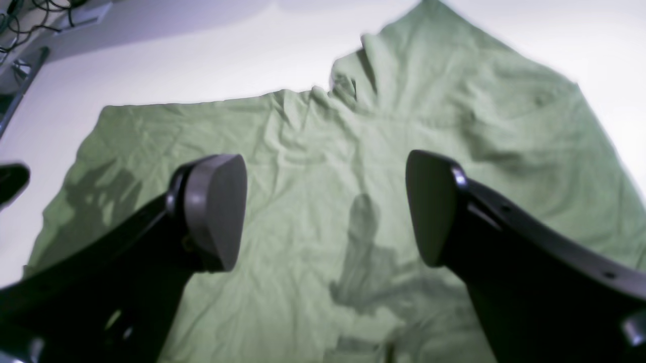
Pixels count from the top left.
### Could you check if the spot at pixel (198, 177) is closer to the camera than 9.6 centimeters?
yes

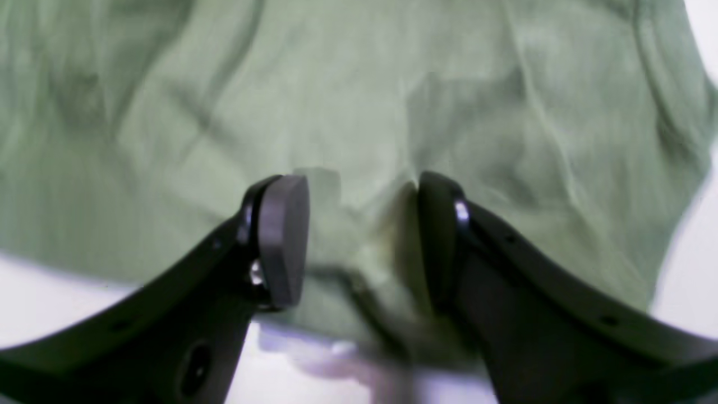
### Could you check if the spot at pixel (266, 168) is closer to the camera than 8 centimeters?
no

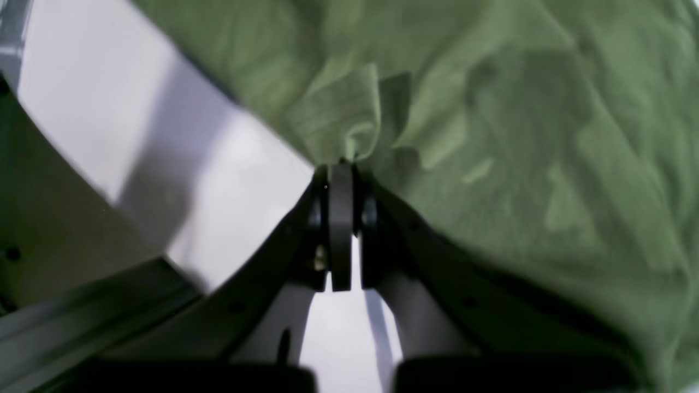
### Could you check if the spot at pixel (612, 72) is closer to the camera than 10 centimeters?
no

